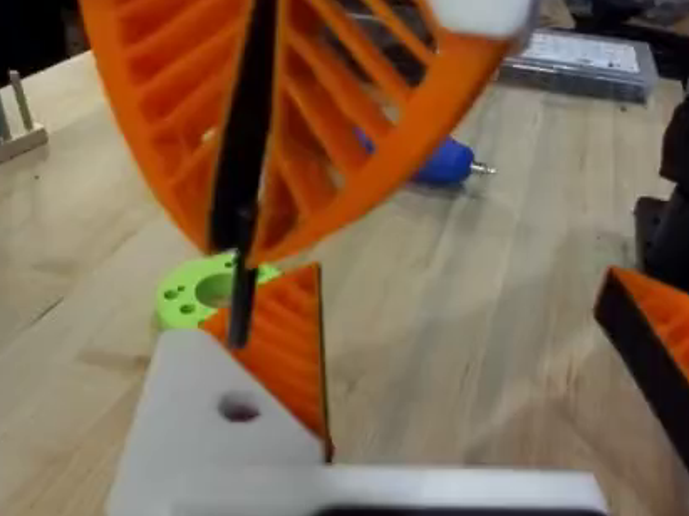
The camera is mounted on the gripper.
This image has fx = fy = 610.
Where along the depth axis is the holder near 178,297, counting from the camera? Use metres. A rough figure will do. Roughly 0.40 m.
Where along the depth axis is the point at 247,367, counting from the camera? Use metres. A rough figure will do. Roughly 0.12 m.
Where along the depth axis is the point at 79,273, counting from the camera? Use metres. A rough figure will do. Roughly 0.44 m.
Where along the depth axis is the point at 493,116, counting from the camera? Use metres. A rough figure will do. Roughly 0.72 m.
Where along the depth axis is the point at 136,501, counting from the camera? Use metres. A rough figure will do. Roughly 0.09 m.
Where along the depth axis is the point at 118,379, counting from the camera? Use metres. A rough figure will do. Roughly 0.36 m.
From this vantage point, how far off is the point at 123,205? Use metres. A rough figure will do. Looks like 0.52 m.
